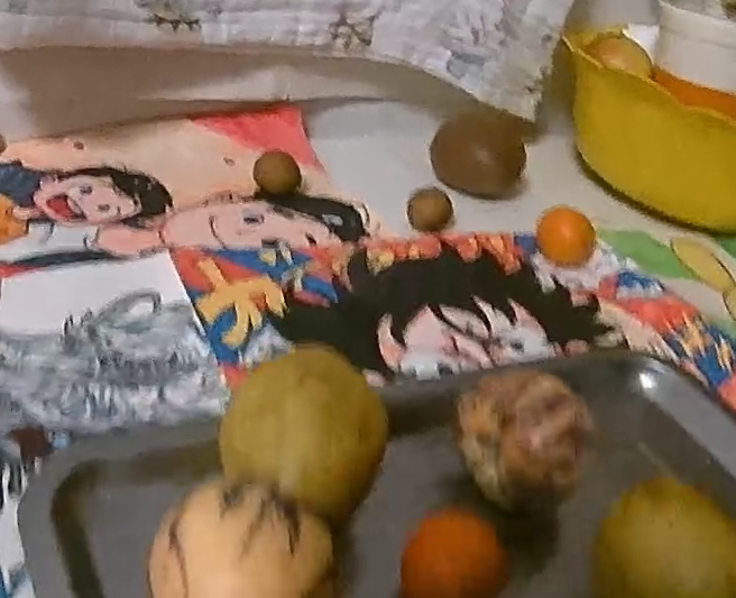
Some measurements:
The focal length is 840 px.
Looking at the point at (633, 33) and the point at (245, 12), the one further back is the point at (633, 33).
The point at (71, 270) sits 38 cm from the camera.
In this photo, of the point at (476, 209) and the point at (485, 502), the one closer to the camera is the point at (485, 502).
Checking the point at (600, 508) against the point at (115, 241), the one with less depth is the point at (600, 508).
